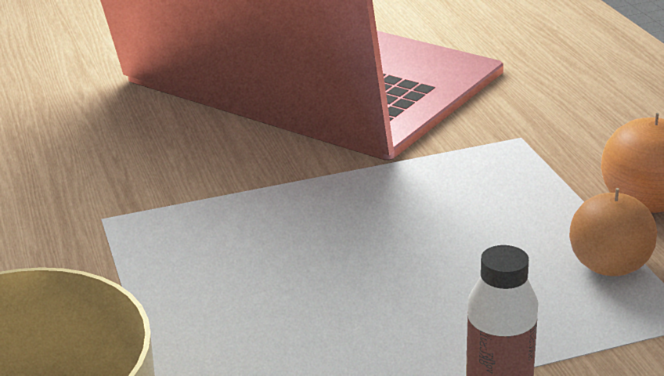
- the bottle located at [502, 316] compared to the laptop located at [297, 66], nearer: the bottle
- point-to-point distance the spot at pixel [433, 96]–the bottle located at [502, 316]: 446 mm
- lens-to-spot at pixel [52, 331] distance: 820 mm
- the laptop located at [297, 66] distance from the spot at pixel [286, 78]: 23 mm
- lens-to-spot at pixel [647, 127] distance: 978 mm
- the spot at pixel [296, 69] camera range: 1085 mm
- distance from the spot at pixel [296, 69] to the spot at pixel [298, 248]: 189 mm
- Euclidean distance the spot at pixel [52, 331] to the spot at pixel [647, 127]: 492 mm
